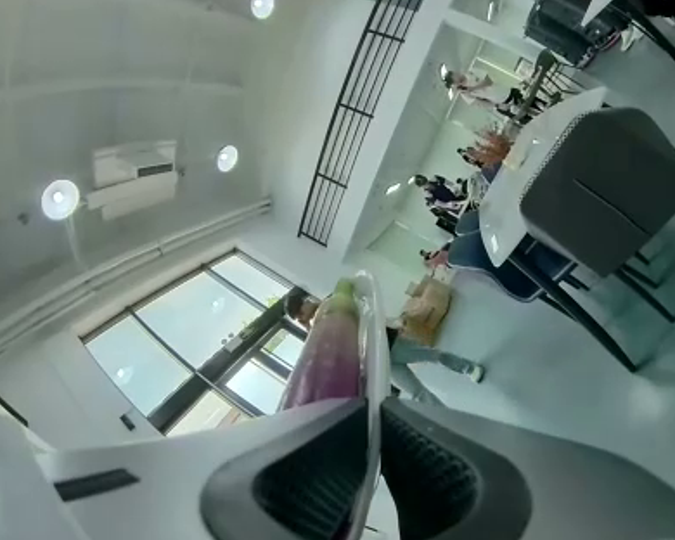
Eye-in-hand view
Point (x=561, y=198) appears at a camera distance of 18.1 in.
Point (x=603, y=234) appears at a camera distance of 18.0 in.
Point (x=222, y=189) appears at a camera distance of 227.9 in.
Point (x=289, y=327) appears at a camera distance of 179.3 in.
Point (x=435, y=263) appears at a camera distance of 254.9 in.
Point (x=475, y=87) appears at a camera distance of 109.6 in.
